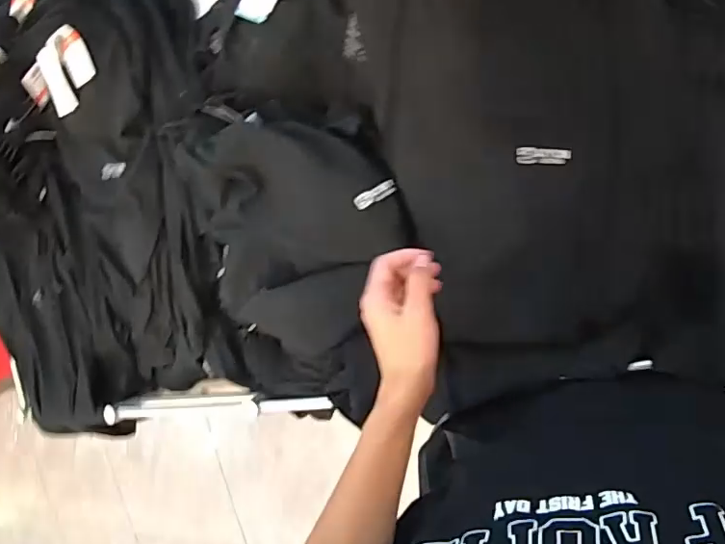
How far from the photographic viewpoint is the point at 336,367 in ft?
2.273

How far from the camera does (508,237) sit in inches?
23.39

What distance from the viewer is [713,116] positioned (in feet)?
1.532

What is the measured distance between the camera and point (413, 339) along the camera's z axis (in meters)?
0.489

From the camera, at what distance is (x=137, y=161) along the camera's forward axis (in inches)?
31.10

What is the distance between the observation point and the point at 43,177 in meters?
0.870

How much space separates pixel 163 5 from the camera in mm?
720

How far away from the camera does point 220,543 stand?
1854 mm
